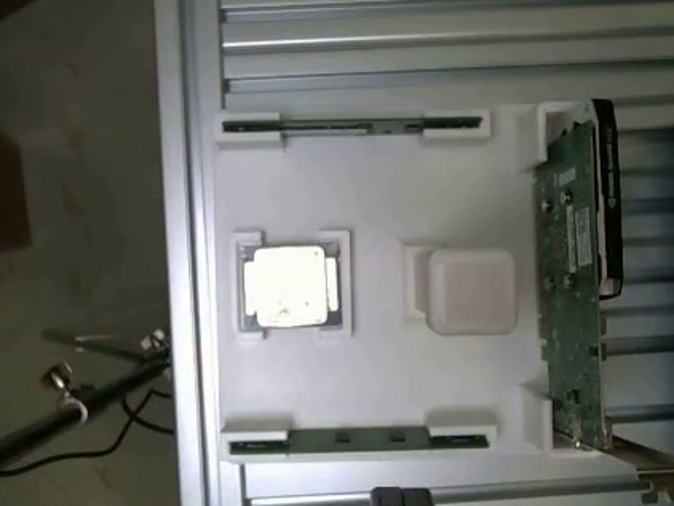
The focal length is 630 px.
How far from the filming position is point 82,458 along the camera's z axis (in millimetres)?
1220

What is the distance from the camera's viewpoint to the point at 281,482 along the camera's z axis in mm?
353

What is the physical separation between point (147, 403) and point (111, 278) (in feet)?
0.820

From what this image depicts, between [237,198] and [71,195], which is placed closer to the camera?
[237,198]

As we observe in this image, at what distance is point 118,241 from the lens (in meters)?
1.220

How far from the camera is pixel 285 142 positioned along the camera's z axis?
0.348m

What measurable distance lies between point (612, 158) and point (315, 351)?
18.0cm

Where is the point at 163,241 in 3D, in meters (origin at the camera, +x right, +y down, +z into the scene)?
(-0.332, -0.021, 1.216)

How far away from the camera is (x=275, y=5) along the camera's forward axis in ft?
1.191

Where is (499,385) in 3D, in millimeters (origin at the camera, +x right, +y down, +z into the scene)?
(90, 74, 345)

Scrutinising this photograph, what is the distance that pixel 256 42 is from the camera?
36.2 centimetres

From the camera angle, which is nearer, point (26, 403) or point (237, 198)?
point (237, 198)

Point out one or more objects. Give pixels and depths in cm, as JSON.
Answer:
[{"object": "processor chip", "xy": [289, 284], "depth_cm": 33.5}, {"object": "white holder", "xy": [372, 201], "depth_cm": 34.8}, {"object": "upright expansion card", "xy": [575, 281], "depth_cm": 29.1}, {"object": "white square block", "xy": [468, 288], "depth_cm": 20.5}]

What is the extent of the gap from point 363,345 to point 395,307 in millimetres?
28

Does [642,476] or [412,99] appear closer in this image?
[642,476]

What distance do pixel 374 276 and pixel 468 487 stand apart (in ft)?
0.436

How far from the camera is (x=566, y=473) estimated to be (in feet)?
1.154

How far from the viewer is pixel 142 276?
1.213 metres
